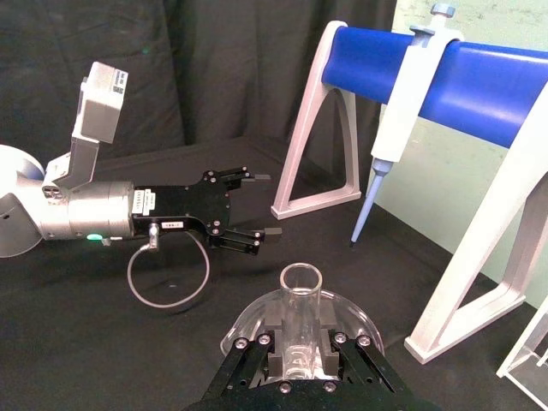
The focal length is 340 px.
Is the tube at (x=300, y=312) less than 7 inches away from where the picture was taken?
=> Yes
Is pixel (x=463, y=269) less than 20 inches away from where the picture was taken?
=> Yes
Is pixel (x=333, y=373) less than 13 inches away from where the picture was taken?
=> Yes
Is pixel (x=61, y=38) less than 50 inches away from where the picture was taken?
=> Yes
Is pixel (x=445, y=329) less than 20 inches away from where the picture was taken?
=> Yes
Is pixel (x=63, y=379) less than 5 inches away from where the picture was taken?
=> No
distance from camera to pixel (x=129, y=224)? A rough figure will do. Reply in plain English.
=> The camera is 13 inches from pixel (x=129, y=224).
